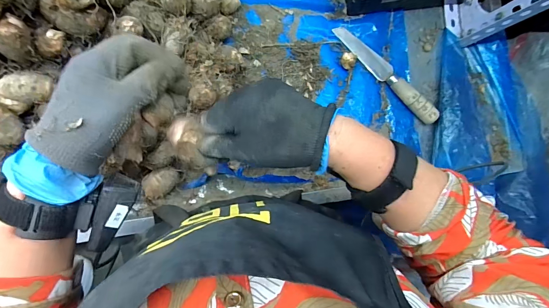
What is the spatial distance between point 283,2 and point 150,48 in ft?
0.91

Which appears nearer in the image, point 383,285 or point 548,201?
point 383,285

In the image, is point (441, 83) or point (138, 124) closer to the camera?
point (138, 124)

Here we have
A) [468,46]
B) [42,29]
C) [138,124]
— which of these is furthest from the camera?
[468,46]

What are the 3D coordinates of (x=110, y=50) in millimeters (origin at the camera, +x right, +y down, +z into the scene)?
(-131, -82, 247)

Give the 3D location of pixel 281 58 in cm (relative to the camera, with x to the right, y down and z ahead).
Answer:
(1.0, -14.5, 47.0)

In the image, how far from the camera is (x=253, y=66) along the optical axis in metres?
0.46

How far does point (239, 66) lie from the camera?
0.43 m

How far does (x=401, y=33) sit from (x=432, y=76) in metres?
0.09

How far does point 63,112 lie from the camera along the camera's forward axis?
22.7 cm

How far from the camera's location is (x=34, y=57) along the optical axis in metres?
0.34

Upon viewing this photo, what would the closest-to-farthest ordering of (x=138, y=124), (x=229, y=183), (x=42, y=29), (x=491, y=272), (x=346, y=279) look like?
(x=346, y=279), (x=491, y=272), (x=138, y=124), (x=42, y=29), (x=229, y=183)

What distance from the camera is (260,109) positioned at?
241mm

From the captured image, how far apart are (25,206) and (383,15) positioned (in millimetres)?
521

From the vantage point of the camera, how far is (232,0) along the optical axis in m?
0.44

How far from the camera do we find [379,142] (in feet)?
0.86

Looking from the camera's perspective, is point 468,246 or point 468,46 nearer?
point 468,246

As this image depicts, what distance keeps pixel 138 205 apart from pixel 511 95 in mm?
604

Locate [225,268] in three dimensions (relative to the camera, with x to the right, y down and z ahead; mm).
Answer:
(-25, 58, 157)

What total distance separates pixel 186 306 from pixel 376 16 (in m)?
0.49

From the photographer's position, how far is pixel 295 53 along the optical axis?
1.535ft

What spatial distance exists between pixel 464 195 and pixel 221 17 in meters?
0.36

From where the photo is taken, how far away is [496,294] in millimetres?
217
